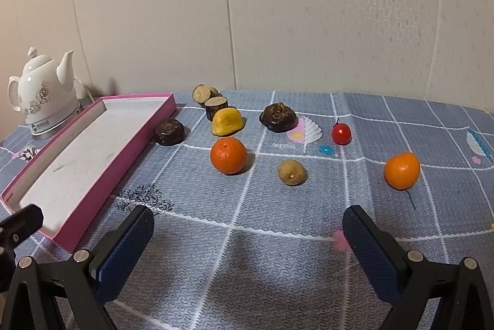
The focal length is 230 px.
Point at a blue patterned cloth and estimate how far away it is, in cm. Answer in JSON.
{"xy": [241, 275], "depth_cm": 15.9}
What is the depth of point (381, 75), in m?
0.374
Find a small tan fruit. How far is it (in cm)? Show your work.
Position in the image: (291, 173)
Edge pixels: (284, 161), (299, 184)
Size in pixels = √((299 - 284)² + (184 - 161)²) = 27 px
Actual size ≈ 2.8 cm
Depth = focal length · actual size / size in pixels = 230 · 2.8 / 27 = 23.9 cm
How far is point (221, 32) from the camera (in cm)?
39.1
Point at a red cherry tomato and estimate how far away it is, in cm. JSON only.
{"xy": [341, 133], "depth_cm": 27.5}
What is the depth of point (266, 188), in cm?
23.5
